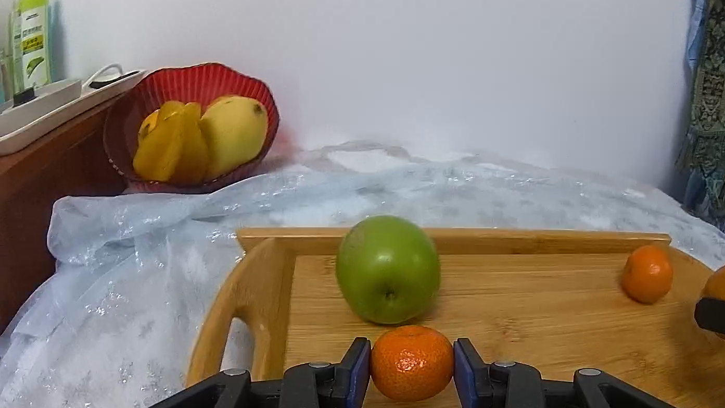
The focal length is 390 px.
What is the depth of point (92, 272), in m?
0.230
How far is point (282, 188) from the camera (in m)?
0.342
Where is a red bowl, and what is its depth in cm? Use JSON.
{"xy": [201, 83], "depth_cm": 42.2}
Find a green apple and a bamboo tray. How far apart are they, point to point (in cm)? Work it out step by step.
Green apple: at (385, 261), depth ≈ 19.6 cm
Bamboo tray: at (539, 299), depth ≈ 25.5 cm
Difference across the image ≈ 10.3 cm
Depth difference = 25.5 - 19.6 = 5.9 cm
Total distance = √(difference across the image² + depth difference²) = √(10.3² + 5.9²) = 11.9 cm
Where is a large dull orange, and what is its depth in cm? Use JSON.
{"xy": [411, 360], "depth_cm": 13.2}
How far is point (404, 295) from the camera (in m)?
0.201
